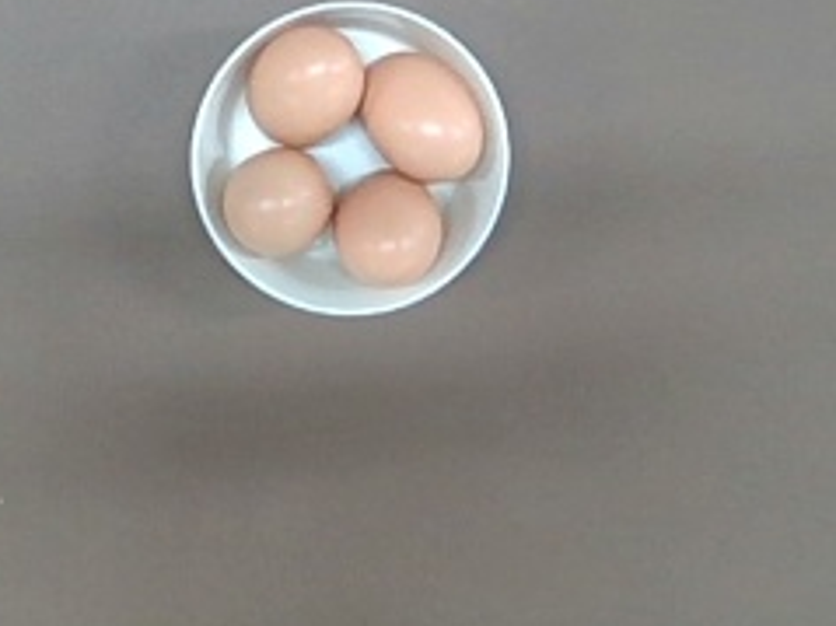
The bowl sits 52 centimetres from the camera.
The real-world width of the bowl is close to 12 centimetres.
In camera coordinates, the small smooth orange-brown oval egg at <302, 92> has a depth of 50 centimetres.
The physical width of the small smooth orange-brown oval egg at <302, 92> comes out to 5 centimetres.
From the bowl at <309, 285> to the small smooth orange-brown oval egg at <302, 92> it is 7 centimetres.
